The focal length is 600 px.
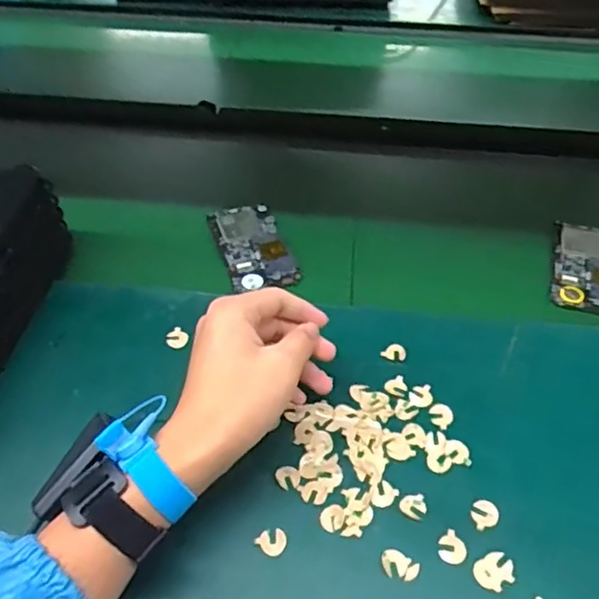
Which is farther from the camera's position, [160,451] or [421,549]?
[421,549]

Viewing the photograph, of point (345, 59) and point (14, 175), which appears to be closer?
point (14, 175)

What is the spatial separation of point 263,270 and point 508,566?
13.09 inches

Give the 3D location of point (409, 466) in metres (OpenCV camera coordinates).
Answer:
(0.080, 0.122, 0.434)

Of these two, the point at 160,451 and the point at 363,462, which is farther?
the point at 363,462

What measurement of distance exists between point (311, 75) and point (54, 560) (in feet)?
3.284

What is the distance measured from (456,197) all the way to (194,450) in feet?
2.541

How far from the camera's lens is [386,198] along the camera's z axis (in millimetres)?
1006

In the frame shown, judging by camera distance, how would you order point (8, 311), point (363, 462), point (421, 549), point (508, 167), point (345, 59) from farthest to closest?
point (345, 59) → point (508, 167) → point (8, 311) → point (363, 462) → point (421, 549)

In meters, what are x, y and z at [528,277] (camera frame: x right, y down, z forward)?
(0.227, -0.022, 0.589)

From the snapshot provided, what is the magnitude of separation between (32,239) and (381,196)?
621 mm

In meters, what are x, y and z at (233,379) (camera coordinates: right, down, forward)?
(-0.041, 0.050, 0.373)

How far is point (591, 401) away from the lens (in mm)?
472

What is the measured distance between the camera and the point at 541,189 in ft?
3.226

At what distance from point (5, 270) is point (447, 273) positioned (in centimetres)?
40.5

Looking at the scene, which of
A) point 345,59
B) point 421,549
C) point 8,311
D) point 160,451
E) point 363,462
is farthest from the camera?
point 345,59

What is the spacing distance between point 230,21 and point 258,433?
2.982ft

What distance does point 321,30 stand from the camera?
3.532 feet

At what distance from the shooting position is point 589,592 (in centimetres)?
37.6

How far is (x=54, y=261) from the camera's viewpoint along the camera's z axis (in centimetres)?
56.5

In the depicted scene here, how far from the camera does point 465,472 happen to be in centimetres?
43.0

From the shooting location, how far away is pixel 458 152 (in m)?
0.986

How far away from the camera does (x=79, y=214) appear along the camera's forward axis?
2.109ft
